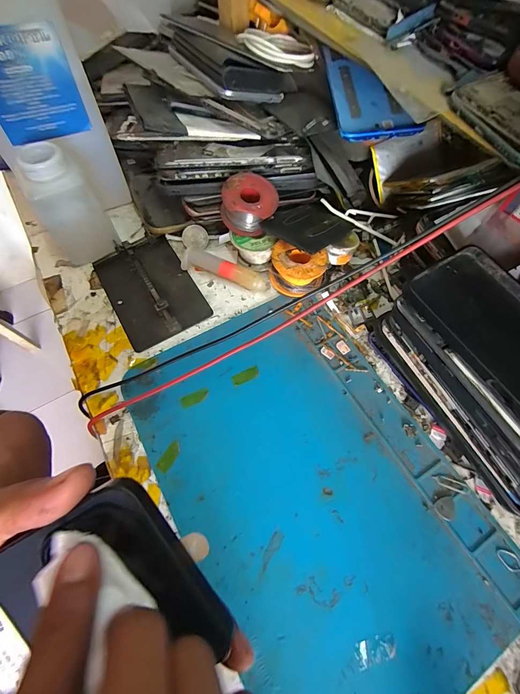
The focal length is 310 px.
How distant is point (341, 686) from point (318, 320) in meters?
0.25

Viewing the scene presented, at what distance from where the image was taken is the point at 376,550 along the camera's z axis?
0.22 meters

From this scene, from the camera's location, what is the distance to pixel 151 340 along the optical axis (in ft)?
0.93

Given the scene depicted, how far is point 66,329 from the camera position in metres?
0.29

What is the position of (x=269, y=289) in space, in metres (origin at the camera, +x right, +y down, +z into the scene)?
(0.009, -0.057, 0.310)

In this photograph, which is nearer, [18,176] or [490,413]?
[490,413]

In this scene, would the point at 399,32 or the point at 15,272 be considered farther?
the point at 15,272

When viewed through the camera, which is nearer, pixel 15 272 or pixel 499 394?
pixel 499 394

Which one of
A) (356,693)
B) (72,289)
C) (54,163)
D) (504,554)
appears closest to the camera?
(356,693)

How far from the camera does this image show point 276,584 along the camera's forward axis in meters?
0.21

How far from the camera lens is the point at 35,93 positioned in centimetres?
25.2

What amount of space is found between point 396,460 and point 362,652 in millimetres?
121

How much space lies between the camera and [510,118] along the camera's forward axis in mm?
182

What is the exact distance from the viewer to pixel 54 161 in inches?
9.76

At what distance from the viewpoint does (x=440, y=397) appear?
0.23 m

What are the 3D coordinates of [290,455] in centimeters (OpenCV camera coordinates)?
(2.4, 8.6, 24.6)

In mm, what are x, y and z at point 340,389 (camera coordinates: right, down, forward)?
(69, 37, 269)

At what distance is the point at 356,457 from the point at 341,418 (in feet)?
0.10

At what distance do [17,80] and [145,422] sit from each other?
0.28m

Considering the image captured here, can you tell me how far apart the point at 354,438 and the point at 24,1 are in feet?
1.28

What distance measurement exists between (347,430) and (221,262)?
0.20 meters

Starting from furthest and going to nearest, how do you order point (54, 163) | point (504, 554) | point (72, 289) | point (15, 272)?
point (15, 272) → point (72, 289) → point (54, 163) → point (504, 554)

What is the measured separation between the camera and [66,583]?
9.6 centimetres
